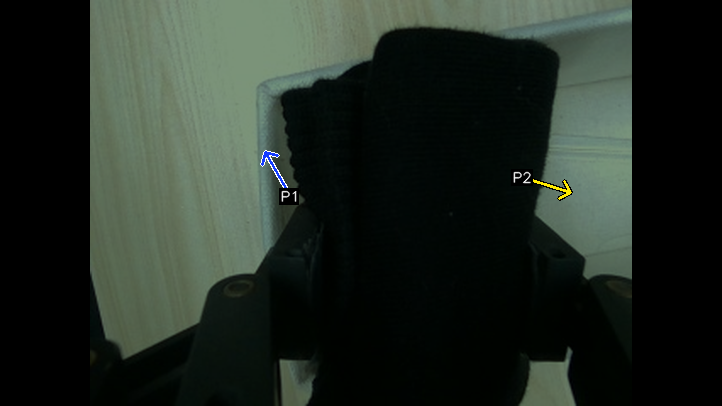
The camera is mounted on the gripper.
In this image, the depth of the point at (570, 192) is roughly 205 mm.
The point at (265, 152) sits 95 mm from the camera.
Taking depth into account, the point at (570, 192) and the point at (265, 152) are 182 mm apart.
